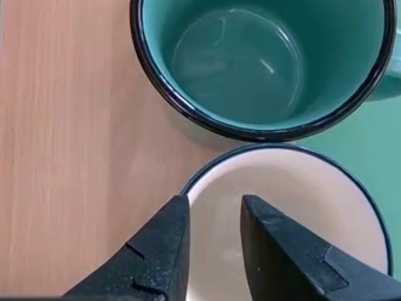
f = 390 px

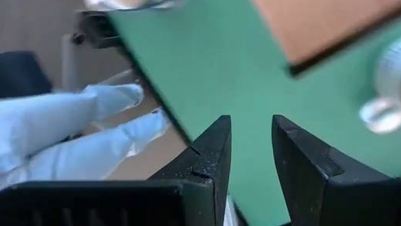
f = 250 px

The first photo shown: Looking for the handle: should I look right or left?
right

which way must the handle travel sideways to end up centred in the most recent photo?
left

